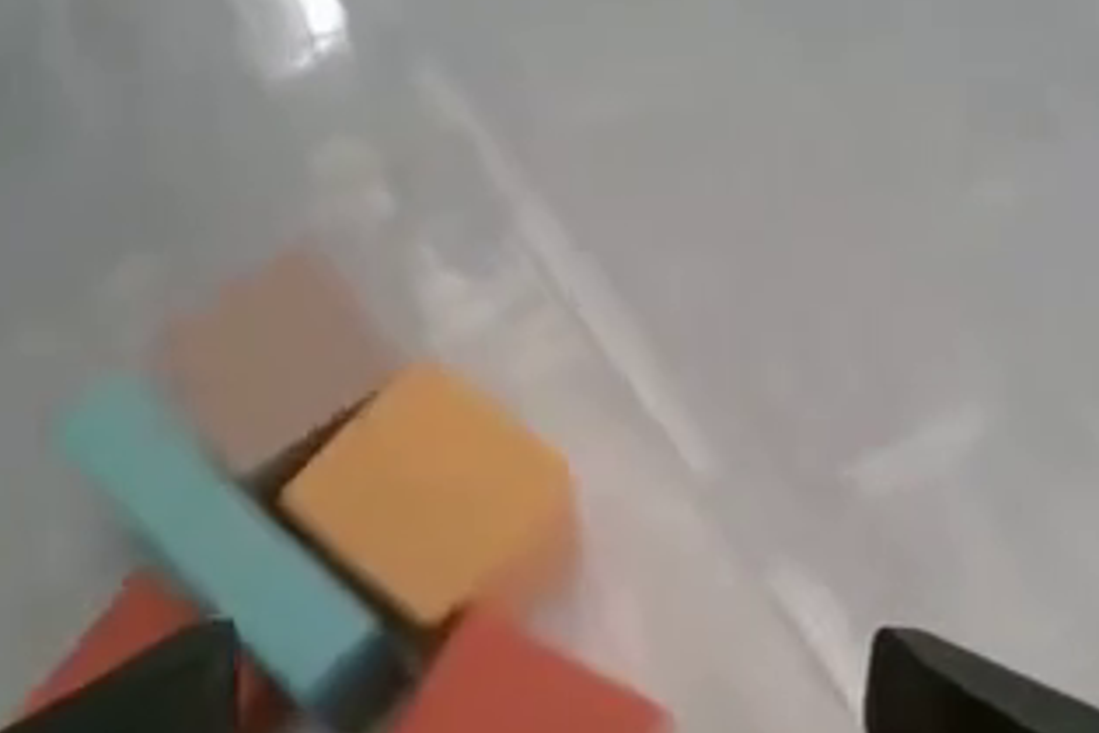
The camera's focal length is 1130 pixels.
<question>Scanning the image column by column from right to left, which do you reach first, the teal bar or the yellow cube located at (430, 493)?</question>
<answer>the yellow cube</answer>
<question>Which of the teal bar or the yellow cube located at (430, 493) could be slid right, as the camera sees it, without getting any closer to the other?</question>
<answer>the yellow cube</answer>
